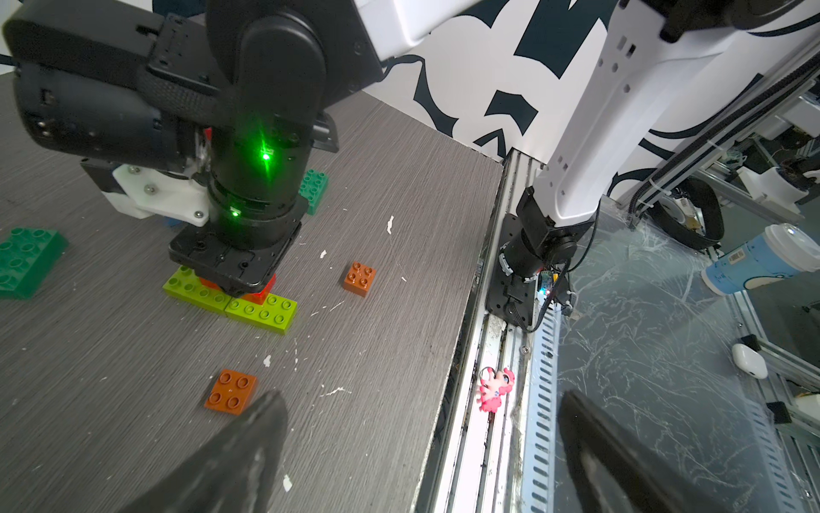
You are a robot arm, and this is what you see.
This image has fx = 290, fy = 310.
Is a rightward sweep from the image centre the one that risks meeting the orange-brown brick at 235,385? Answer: no
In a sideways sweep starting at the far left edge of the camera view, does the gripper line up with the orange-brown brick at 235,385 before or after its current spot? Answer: before
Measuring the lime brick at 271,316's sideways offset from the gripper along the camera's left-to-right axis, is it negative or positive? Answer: negative
